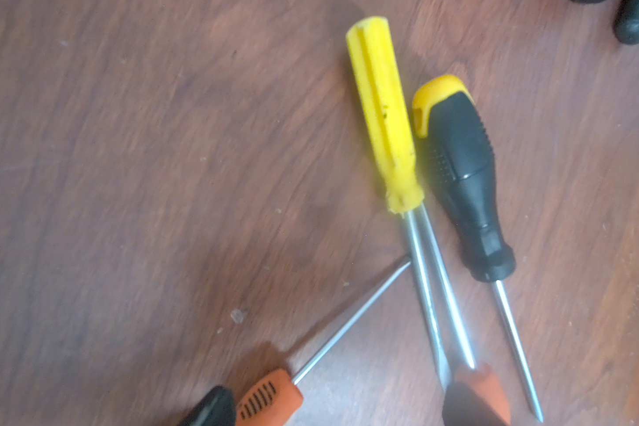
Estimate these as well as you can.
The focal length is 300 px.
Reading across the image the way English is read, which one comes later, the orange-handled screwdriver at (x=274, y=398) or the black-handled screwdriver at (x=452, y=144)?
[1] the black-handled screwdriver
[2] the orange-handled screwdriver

1

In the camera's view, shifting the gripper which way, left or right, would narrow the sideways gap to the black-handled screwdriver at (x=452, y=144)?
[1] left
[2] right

2

